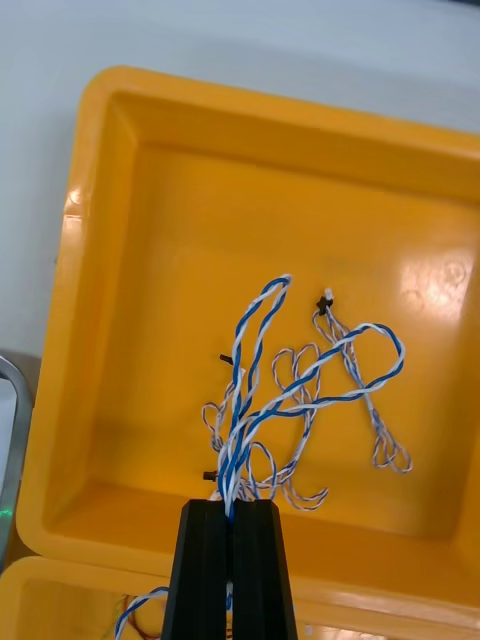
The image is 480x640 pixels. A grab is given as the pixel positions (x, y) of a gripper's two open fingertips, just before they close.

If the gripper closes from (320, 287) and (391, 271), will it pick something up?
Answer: No

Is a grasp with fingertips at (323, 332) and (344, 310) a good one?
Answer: Yes

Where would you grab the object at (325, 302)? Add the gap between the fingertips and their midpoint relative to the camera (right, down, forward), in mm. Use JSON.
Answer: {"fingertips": [[292, 321], [361, 299]], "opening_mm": 55, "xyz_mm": [72, -7, 300]}

